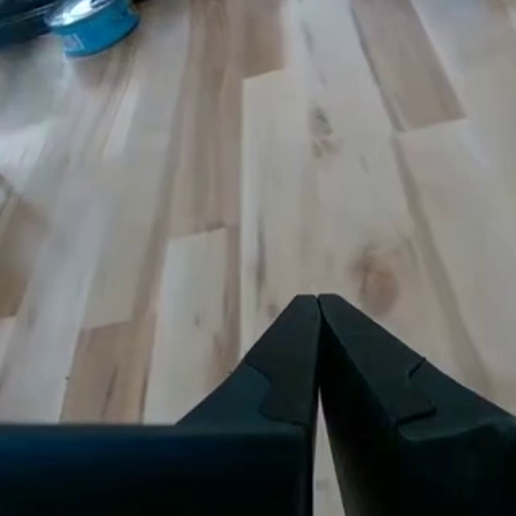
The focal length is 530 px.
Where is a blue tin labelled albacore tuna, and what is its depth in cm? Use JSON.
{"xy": [93, 20], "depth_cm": 47.4}
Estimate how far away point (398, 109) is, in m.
0.312
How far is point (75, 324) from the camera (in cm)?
27.3
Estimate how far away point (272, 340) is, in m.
0.082
